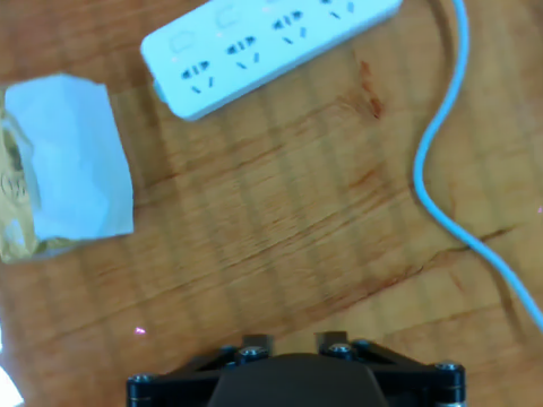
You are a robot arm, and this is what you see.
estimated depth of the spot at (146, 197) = 46.6 centimeters
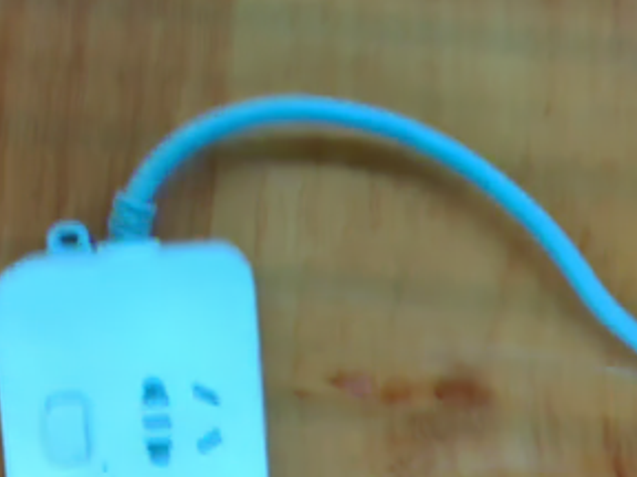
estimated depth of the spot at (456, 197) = 31.1 centimeters
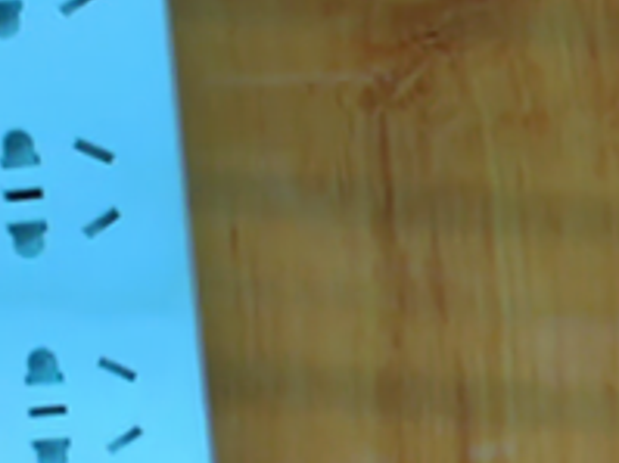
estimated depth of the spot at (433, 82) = 29.6 centimeters
